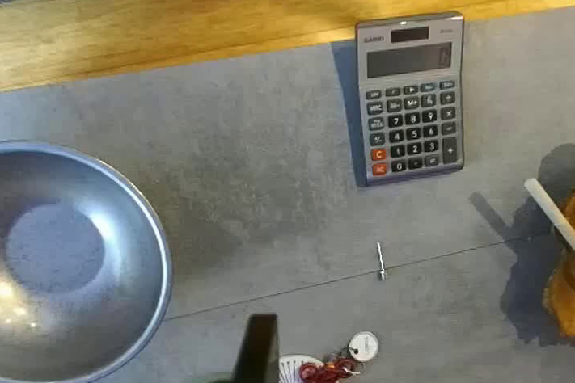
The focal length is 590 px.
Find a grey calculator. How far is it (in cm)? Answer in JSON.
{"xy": [408, 47], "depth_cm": 53.0}
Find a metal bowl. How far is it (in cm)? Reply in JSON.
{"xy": [27, 254], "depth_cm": 50.9}
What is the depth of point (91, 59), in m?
1.177
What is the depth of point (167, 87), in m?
0.513
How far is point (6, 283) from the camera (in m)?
0.505
